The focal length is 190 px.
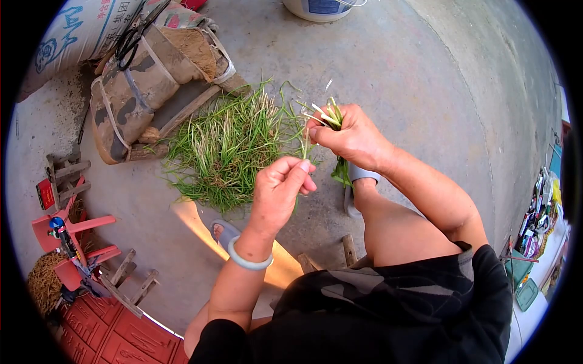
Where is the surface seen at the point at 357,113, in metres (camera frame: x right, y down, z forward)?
(0.082, -0.078, 0.208)

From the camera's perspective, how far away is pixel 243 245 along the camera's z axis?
256 millimetres

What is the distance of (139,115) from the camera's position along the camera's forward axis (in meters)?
0.29

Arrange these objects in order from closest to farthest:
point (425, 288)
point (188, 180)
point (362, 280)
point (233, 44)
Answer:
point (425, 288)
point (362, 280)
point (233, 44)
point (188, 180)

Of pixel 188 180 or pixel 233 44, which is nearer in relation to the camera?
pixel 233 44

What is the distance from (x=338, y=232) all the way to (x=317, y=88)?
1.583 feet

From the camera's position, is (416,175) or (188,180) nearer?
(416,175)

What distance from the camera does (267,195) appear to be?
243 millimetres

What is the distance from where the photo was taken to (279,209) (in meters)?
0.24

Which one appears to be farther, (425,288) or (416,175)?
(416,175)

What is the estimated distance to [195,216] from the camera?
0.64 m

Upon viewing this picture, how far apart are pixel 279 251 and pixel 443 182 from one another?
1.986 ft

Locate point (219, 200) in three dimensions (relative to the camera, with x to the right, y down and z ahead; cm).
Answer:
(-22.6, 7.4, 56.8)

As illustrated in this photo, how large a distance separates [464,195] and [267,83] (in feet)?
1.73

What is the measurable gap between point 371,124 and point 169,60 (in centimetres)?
36.8

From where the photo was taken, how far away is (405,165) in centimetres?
20.9

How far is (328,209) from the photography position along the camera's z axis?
60.5 centimetres

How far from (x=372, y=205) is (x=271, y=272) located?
0.54m

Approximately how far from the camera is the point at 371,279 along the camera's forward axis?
18.6 cm

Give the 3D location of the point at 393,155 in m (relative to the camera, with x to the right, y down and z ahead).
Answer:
(0.132, -0.028, 0.211)

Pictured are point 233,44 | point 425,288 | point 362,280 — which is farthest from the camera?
point 233,44

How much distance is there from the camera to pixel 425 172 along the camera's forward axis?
0.686 ft

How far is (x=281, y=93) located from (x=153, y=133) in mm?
379
